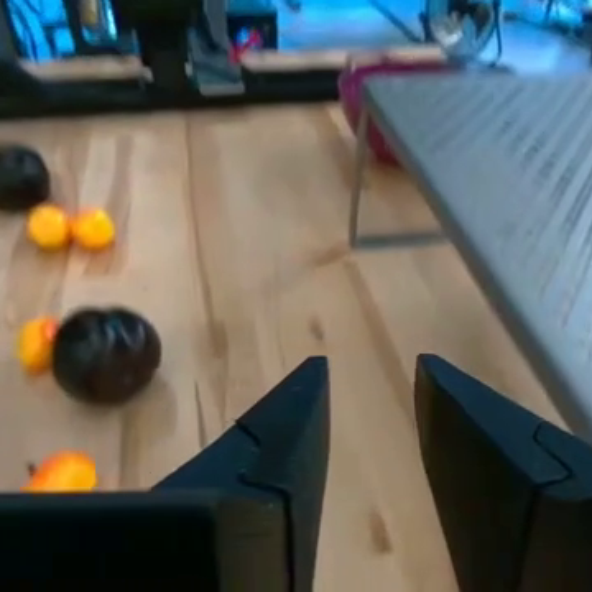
- Could you tell me the width of the small orange fruit @ (48, 221)? (Unit: mm) Return JSON.
- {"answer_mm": 31}
